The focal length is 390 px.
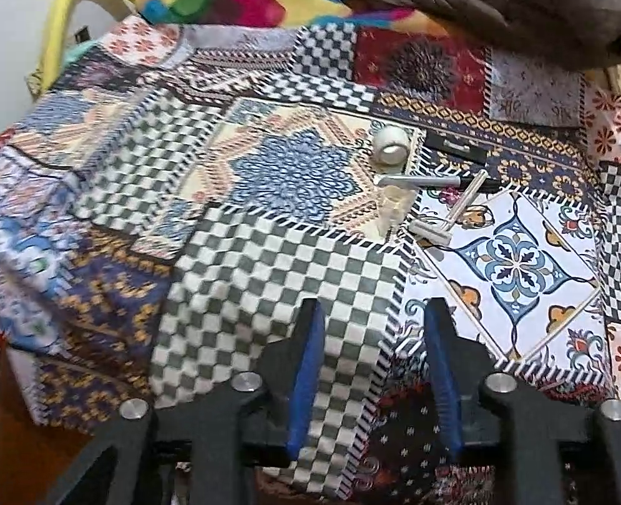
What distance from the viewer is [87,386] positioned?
1.159ft

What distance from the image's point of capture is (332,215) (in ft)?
1.17

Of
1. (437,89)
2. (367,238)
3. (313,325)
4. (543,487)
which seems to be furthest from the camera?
(437,89)

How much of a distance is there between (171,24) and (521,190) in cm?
69.2

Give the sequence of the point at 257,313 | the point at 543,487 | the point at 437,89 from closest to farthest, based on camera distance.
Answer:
the point at 543,487, the point at 257,313, the point at 437,89

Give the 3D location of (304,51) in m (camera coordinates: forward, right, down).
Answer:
(0.548, -0.019, -0.315)

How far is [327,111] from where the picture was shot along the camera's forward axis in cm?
43.9

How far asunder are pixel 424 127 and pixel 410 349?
270 mm

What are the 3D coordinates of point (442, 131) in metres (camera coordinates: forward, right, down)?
(0.420, 0.155, -0.144)

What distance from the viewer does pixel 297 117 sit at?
17.04 inches

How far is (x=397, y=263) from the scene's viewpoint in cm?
32.8

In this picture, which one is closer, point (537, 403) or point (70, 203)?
point (537, 403)

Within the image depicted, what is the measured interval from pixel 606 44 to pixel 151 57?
0.74 meters

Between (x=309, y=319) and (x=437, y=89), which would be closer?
(x=309, y=319)

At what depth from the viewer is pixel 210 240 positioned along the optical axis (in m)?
0.34

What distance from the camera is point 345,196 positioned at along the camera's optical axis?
370mm

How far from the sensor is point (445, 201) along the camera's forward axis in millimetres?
363

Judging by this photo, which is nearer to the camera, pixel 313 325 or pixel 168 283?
pixel 313 325

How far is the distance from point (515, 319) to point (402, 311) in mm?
100

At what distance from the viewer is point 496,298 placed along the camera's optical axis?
0.30 meters

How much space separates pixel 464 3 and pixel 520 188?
0.976 feet

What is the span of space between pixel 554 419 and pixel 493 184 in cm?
36.1

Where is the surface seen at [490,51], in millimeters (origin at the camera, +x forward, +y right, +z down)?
(465, 259, -297)
